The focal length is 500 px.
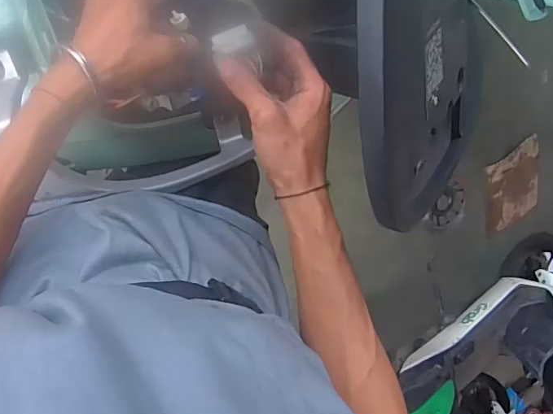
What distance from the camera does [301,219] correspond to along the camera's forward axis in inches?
16.07

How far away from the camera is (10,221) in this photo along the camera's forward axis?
317mm

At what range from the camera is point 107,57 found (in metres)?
0.343

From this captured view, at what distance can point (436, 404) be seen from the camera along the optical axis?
5.079ft

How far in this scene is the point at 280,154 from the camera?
1.283 feet

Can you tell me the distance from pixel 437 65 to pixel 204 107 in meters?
0.305

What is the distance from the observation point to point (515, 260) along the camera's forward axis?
2232 millimetres

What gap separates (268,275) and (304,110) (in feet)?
0.545

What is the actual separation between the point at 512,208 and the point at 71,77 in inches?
89.37

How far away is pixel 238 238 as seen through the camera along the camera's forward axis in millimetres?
471

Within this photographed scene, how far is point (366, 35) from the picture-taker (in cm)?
21.5

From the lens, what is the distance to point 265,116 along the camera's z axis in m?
0.382

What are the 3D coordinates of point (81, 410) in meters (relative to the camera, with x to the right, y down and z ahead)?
(-0.082, 0.090, 0.195)

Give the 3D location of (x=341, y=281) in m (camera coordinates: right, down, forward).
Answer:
(0.054, 0.059, 0.407)

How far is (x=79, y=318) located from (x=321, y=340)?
0.223 m

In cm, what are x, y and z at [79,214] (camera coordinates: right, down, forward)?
(-15.2, 0.5, 36.9)
